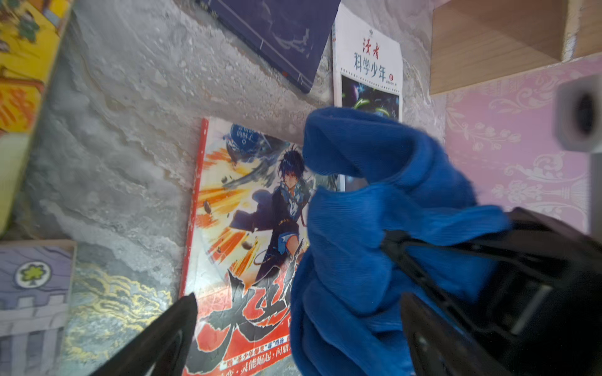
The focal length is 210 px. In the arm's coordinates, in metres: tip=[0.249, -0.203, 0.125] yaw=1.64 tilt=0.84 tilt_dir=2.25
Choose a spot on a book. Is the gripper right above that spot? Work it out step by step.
Book: pixel (247, 243)
Going straight down, the gripper lands at: (215, 249)
Offset right in the picture ≈ 0.029 m
Offset up in the picture ≈ -0.001 m
Picture right, in the arm's axes = (cos(yaw), sin(yaw)) = (cos(1.64), sin(1.64)) = (-0.069, 0.998)
Picture up, in the arm's axes = (-sin(yaw), cos(yaw)) = (-0.998, -0.069)
Move = offset right × picture right + offset up × picture up = 0.029 × (-0.069, 0.998) + (-0.001) × (-0.998, -0.069) = (-0.001, 0.029) m
New position = tip + move = (0.249, -0.203) + (-0.001, 0.029) = (0.248, -0.174) m
Length of the move = √((-0.001)² + 0.029²) = 0.029 m
Lined up (within 0.02 m)? 0.029 ≥ 0.02, so no
